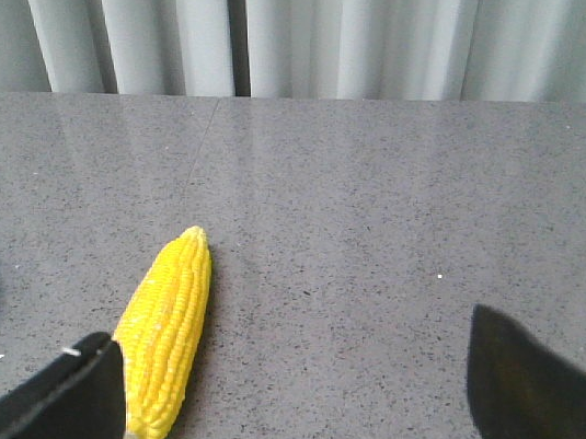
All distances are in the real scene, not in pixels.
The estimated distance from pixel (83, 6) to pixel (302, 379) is 55.7 cm.
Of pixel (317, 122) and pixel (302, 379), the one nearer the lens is pixel (302, 379).
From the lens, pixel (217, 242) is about 46.0 cm away.
